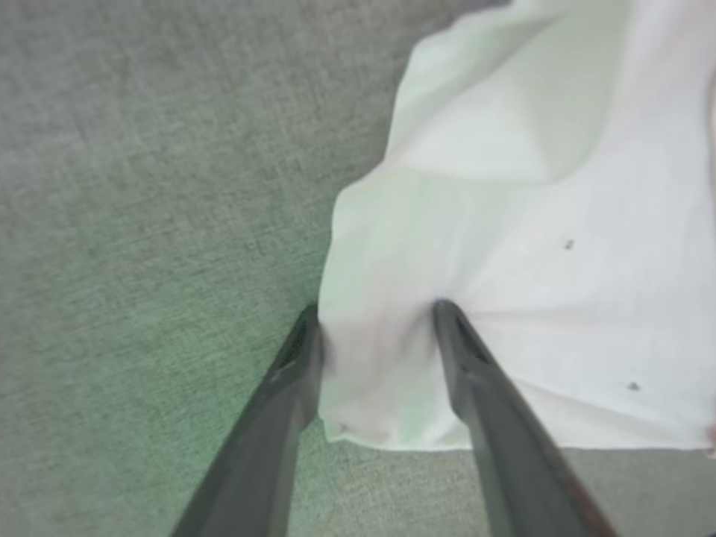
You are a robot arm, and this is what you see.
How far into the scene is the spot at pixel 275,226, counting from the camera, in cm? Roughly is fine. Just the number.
8
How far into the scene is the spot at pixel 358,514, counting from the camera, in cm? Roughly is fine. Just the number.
11
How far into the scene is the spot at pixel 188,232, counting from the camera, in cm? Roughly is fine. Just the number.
8
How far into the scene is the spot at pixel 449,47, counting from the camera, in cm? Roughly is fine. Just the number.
7
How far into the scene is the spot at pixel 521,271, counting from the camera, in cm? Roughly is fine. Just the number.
9
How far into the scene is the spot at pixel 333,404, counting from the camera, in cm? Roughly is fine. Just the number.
10
